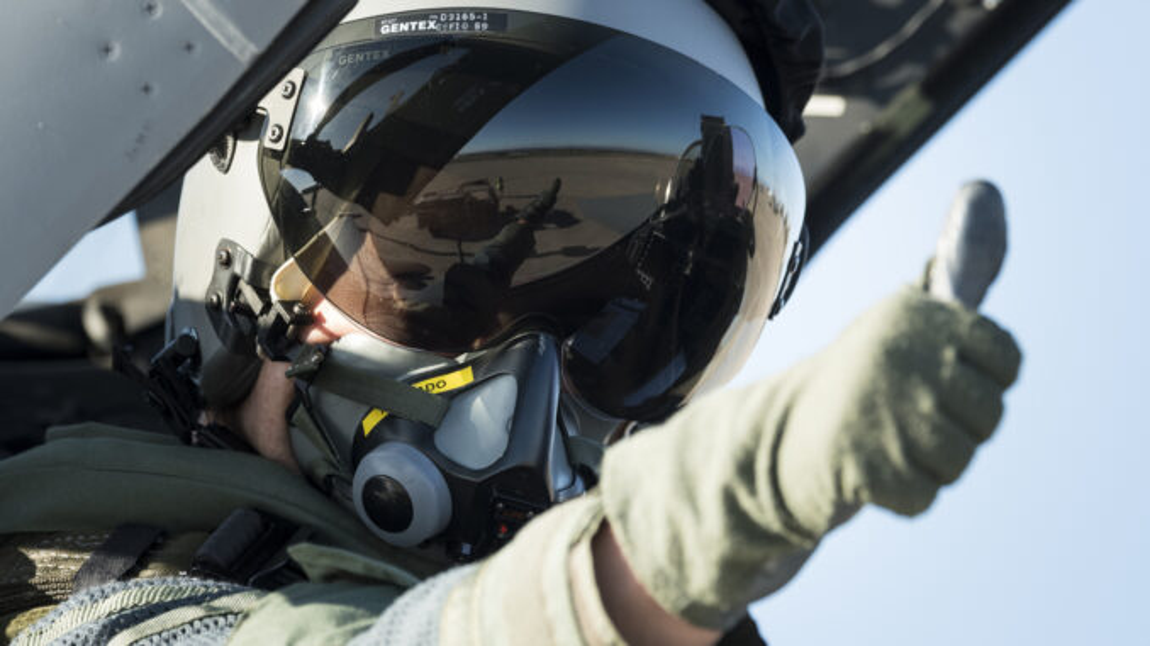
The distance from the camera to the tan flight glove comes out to 61 centimetres.
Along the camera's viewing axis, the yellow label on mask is 93 centimetres out.
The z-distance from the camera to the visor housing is 93 centimetres.
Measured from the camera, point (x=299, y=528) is 90 centimetres away.
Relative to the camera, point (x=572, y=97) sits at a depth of 94 centimetres.
